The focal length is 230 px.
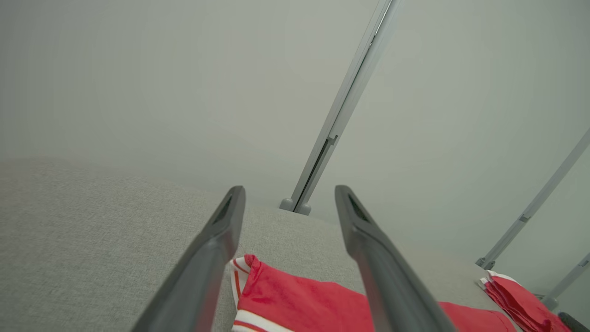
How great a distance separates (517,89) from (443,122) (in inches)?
11.43

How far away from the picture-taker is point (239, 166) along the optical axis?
2.384 feet

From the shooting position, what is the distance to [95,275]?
19.7cm

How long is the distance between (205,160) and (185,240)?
0.47 metres

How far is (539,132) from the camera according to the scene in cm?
83.5

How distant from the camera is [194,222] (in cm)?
31.5

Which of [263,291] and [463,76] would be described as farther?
[463,76]

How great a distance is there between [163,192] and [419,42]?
75.9 cm

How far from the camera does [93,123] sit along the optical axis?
0.61m

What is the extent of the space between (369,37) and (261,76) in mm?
319

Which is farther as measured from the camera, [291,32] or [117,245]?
[291,32]

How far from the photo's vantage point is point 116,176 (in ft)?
1.16

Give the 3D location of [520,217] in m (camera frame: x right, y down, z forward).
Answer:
(1.060, 0.193, 1.021)

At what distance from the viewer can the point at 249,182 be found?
75.2 cm

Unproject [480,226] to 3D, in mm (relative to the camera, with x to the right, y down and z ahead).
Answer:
(843, 225, 1006)

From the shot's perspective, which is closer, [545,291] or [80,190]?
[80,190]

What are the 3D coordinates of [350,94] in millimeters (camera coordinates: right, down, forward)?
(166, -248, 680)

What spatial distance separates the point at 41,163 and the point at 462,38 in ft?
3.35

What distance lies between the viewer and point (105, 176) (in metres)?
0.34

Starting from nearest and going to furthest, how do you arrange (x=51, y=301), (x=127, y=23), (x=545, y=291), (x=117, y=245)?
(x=51, y=301) → (x=117, y=245) → (x=127, y=23) → (x=545, y=291)

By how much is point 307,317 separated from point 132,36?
0.70m

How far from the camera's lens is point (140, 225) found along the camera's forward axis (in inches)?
10.71

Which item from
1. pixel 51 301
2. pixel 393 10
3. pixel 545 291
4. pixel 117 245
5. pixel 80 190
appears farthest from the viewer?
pixel 545 291
